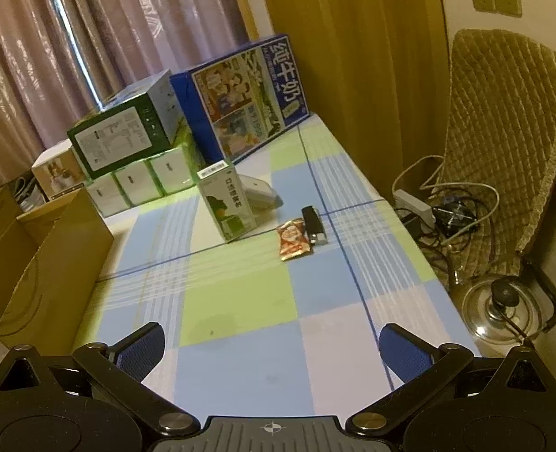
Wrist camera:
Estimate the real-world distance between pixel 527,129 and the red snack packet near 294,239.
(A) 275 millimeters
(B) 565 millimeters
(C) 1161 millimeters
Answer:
(B)
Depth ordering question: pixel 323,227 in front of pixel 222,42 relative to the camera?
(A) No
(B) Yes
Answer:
(B)
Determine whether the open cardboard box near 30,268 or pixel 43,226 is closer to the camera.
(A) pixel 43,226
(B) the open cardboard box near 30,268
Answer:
(B)
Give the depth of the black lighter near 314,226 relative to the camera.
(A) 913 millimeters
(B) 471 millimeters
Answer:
(B)
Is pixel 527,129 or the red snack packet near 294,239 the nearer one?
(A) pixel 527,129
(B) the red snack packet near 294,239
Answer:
(B)
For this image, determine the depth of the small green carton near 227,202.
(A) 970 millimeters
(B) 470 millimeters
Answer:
(B)
